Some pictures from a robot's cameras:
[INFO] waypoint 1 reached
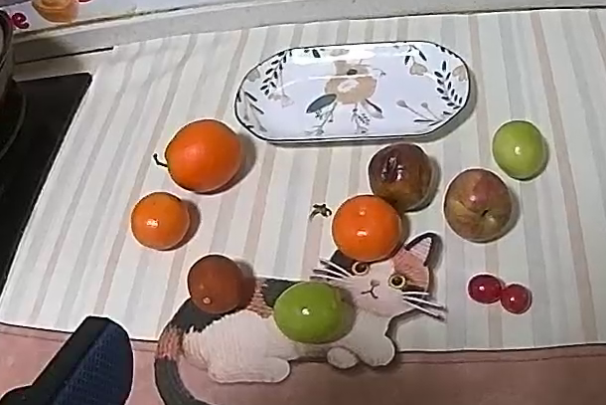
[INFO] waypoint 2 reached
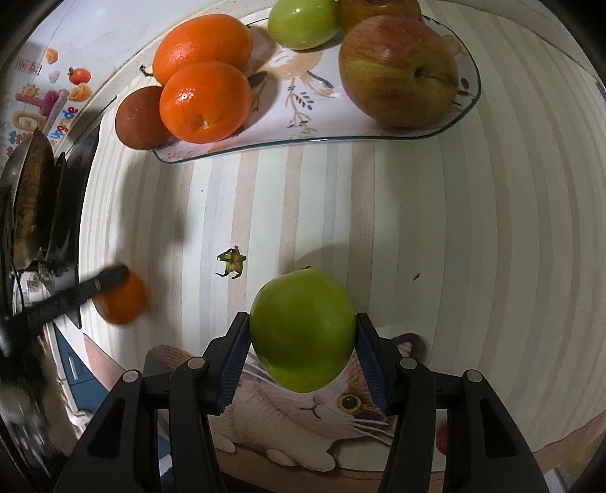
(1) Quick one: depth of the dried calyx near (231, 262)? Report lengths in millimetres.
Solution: Looking through the camera, the dried calyx near (231, 262) is about 161mm away.
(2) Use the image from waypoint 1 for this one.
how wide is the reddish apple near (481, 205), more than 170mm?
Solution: No
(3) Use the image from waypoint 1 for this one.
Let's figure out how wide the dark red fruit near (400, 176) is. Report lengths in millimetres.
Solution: The estimated width of the dark red fruit near (400, 176) is 72mm.
